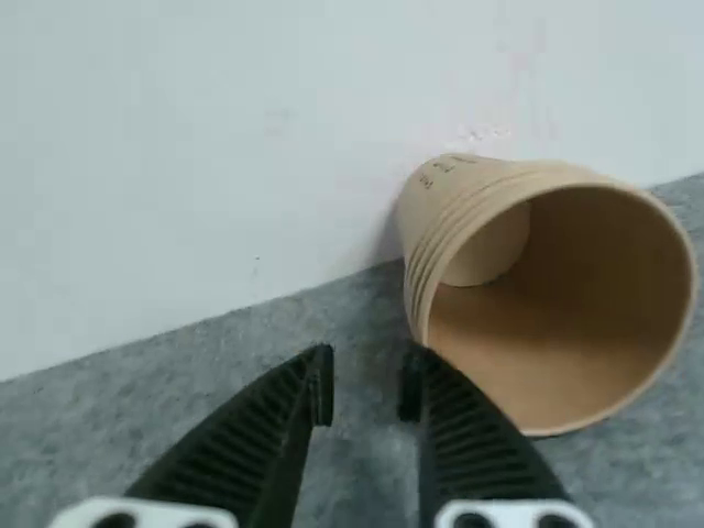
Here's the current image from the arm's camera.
Q1. Depth estimate for the pale wall at (219, 133), please.
A1. 8.1 inches

Q2. Distance from the point at (548, 301) to the point at (626, 152)?
A2. 4.7 inches

Q3. Find the depth of the cups at (540, 297).
A3. 7.6 inches

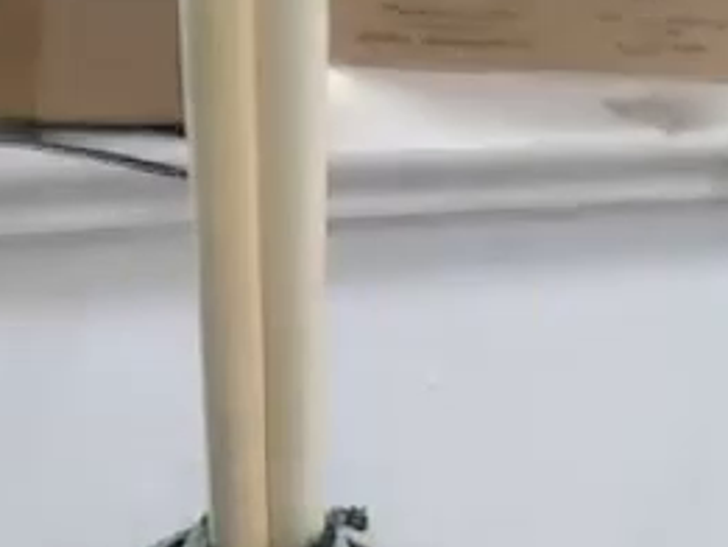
Q4. Depth estimate for the point at (9, 115), please.
A4. 13.8 inches

Q5. Distance from the point at (606, 350) to the point at (9, 115)?
A5. 10.8 inches

Q6. Find the depth of the point at (704, 461).
A6. 22.7 inches

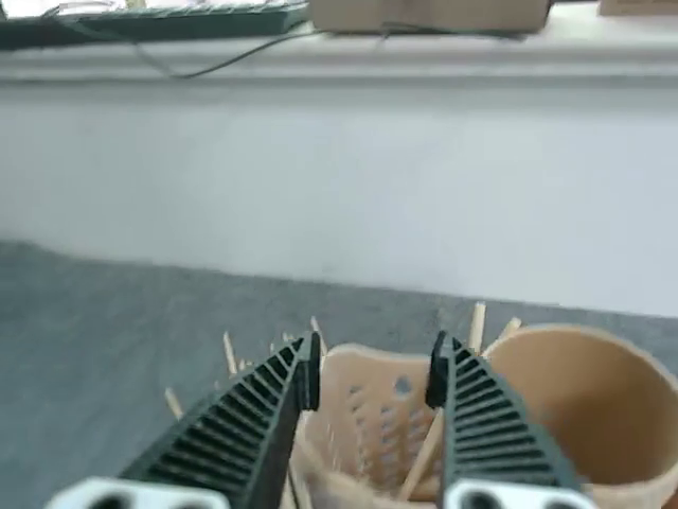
Q7. Depth estimate for the basket at (370, 407), please.
A7. 9.9 inches

Q8. Distance from the point at (254, 218) to the basket at (370, 407)?
A8. 13.4 inches

Q9. Find the depth of the point at (460, 109).
A9. 16.2 inches

